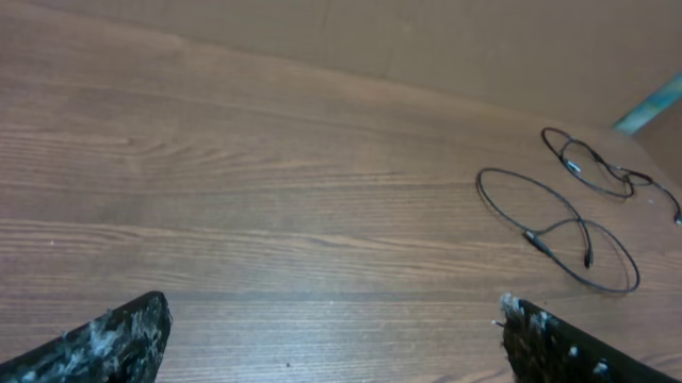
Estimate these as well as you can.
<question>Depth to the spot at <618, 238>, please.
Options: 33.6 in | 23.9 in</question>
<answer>23.9 in</answer>
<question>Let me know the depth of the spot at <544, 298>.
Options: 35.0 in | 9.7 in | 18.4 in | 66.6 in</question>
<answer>18.4 in</answer>
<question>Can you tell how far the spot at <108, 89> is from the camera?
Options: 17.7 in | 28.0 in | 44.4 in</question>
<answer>17.7 in</answer>
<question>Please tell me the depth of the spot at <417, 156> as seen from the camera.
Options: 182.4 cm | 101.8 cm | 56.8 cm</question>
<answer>56.8 cm</answer>
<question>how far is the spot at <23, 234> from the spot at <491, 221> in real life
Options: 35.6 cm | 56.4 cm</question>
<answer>56.4 cm</answer>
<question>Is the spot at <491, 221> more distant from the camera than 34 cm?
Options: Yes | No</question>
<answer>Yes</answer>
